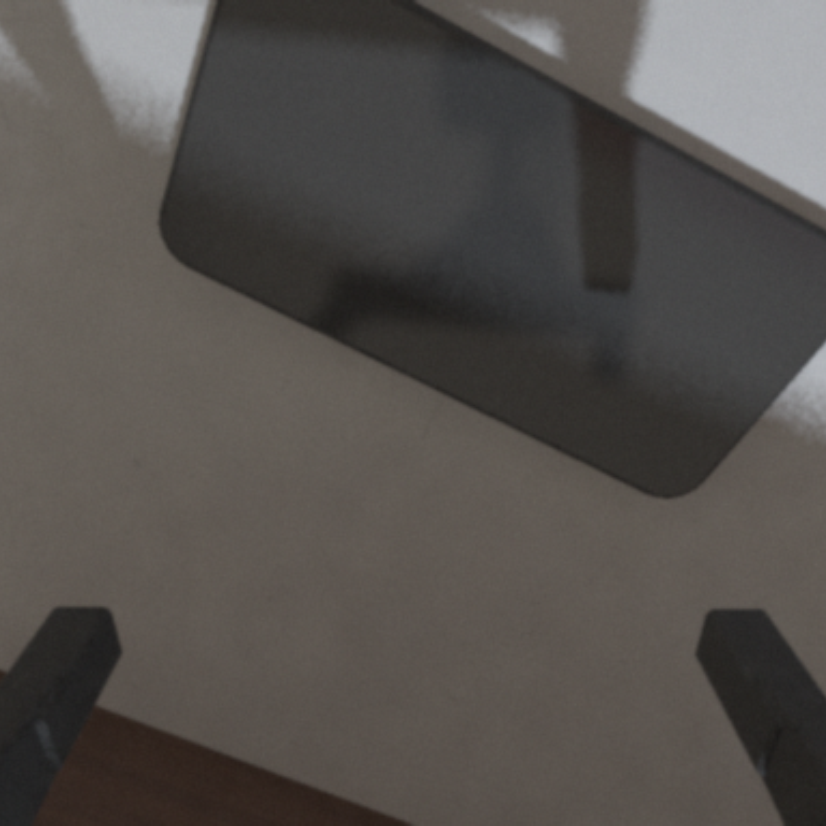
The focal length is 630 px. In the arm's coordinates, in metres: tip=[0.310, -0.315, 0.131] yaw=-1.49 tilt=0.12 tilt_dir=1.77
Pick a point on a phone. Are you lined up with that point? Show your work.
Phone: pixel (497, 235)
Where the gripper would land: (441, 427)
Gap right in the picture ≈ 0.011 m
Gap up in the picture ≈ 0.052 m
Picture right, in the arm's axes = (cos(yaw), sin(yaw)) = (cos(-1.49), sin(-1.49)) = (0.081, -0.997)
Picture up, in the arm's axes = (-sin(yaw), cos(yaw)) = (0.997, 0.081)
Move = gap right × picture right + gap up × picture up = 0.011 × (0.081, -0.997) + 0.052 × (0.997, 0.081) = (0.053, -0.007) m
New position = tip + move = (0.310, -0.315) + (0.053, -0.007) = (0.363, -0.322) m
Distance to move = √(0.053² + (-0.007)²) = 0.053 m
Lined up (within 0.02 m)? 0.053 ≥ 0.02, so no
